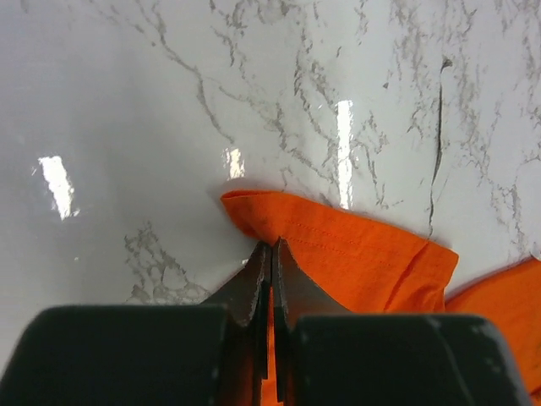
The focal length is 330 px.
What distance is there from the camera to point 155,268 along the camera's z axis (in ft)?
0.439

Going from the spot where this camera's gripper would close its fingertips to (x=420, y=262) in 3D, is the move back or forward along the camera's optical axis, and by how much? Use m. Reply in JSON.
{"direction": "forward", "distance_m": 0.044}

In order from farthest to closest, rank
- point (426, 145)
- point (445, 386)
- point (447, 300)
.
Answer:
1. point (447, 300)
2. point (426, 145)
3. point (445, 386)

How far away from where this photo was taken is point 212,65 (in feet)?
0.384

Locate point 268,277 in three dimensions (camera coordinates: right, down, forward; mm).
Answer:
(-2, 22, 101)

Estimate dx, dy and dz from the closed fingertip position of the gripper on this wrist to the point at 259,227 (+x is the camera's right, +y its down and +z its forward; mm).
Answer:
(-5, -9, -7)

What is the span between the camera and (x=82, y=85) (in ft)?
0.339

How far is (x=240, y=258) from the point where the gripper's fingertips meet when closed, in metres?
0.015

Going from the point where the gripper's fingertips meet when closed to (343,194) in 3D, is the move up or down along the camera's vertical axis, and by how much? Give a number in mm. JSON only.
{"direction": "up", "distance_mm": 23}

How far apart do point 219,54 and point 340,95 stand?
0.054 meters

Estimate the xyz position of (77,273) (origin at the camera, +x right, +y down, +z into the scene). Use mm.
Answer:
(-74, 26, 122)

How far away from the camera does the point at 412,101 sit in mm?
158

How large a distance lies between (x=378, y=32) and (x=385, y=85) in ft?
0.074

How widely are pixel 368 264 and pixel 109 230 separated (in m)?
0.125

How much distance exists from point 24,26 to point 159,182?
0.193 ft

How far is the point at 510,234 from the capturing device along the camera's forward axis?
0.233m

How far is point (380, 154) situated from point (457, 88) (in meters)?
0.054

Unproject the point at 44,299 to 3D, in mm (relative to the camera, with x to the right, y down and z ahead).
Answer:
(-85, 35, 121)

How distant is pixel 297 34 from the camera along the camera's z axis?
0.126 m

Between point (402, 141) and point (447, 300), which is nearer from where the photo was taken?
point (402, 141)

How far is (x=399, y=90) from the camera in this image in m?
0.153

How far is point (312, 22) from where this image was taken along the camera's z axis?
126mm

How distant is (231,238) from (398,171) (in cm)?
9.2

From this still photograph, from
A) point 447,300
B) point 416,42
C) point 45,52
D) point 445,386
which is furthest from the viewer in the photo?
point 447,300

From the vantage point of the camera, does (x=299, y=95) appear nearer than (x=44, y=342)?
No

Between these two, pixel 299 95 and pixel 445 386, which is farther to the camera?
pixel 299 95

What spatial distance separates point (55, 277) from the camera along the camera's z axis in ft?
0.392
